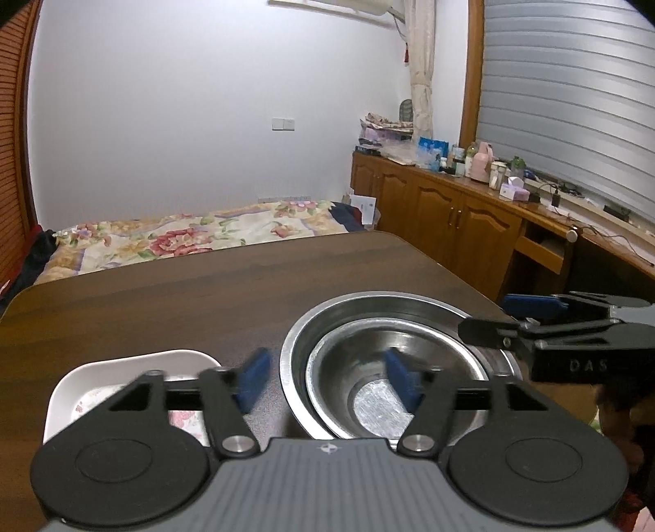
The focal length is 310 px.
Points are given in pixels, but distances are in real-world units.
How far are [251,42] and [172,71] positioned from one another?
1.800ft

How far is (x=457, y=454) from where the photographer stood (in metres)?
0.054

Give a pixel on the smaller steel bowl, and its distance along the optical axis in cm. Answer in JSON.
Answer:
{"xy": [372, 404], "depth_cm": 20.3}

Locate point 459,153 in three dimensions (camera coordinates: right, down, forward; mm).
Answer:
(797, -822, 1671)

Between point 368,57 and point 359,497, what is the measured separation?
8.335 feet

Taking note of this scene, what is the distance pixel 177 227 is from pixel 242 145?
97.2 centimetres

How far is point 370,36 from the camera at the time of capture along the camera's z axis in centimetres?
175.1

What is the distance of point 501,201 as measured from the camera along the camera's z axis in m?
1.170

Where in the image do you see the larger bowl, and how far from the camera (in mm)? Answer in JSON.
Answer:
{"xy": [323, 323], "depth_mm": 216}

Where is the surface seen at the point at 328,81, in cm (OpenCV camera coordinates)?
(-2.7, -146.3, 184.6)

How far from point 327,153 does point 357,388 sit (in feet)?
7.219

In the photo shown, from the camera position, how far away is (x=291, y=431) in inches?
7.63

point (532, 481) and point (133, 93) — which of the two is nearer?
point (532, 481)

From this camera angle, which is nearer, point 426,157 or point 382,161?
point 426,157

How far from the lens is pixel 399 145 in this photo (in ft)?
5.993

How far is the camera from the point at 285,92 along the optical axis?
1779 mm

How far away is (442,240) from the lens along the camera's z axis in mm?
1541

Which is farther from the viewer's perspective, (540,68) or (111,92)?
(111,92)

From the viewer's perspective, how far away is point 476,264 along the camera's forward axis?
135.6cm
